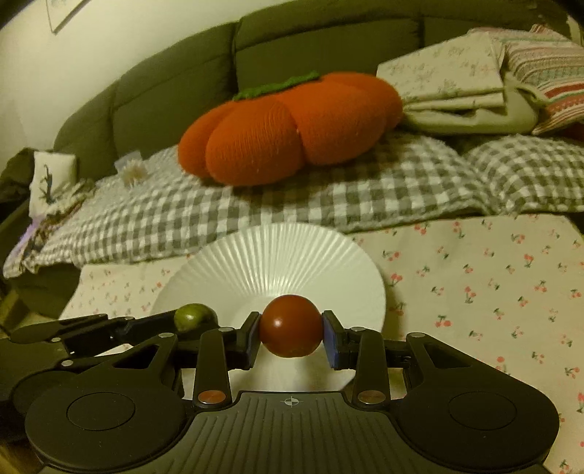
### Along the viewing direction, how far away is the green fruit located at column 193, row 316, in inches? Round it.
Approx. 7 inches

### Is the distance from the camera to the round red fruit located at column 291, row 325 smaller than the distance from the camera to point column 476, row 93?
Yes

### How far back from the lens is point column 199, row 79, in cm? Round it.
Approx. 73 centimeters

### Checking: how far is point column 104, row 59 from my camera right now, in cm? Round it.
Approx. 82 centimeters

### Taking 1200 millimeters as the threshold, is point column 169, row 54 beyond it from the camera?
No

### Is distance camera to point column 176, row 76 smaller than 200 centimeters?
Yes

